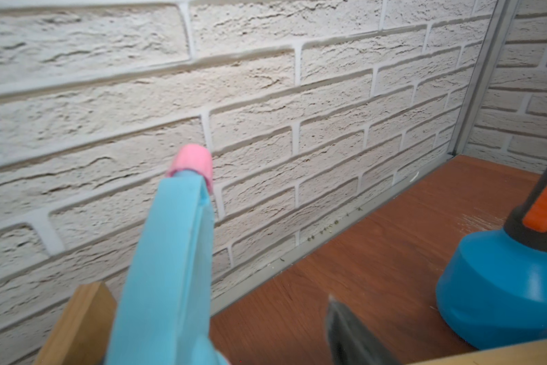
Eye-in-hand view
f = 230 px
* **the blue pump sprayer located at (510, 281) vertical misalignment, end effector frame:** down: 8.9 cm
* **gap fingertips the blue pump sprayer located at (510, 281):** 27.7 cm
